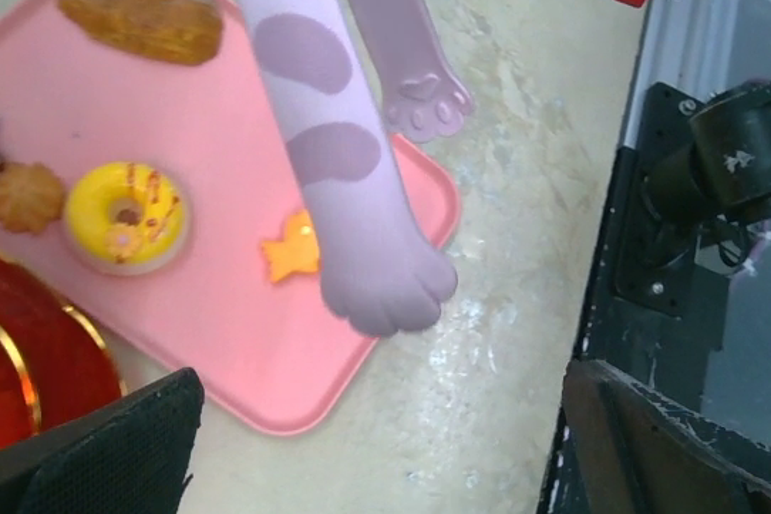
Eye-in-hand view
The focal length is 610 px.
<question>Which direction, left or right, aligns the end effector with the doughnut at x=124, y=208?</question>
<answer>That's left.</answer>
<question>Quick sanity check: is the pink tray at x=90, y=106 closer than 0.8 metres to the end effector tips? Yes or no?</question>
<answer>Yes</answer>
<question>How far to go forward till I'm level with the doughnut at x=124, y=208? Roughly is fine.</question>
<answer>Estimated 19 centimetres.</answer>
